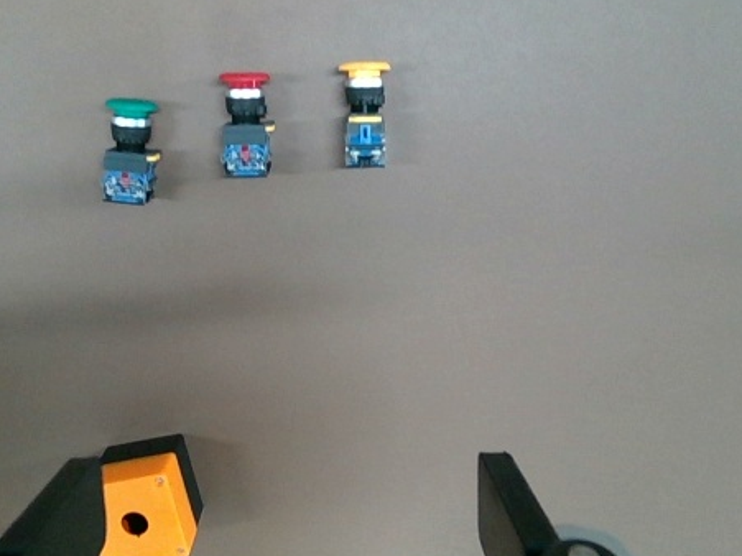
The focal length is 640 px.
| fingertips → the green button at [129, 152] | 14.5 in |
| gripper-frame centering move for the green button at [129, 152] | 5.5 in left / 3.3 in up |
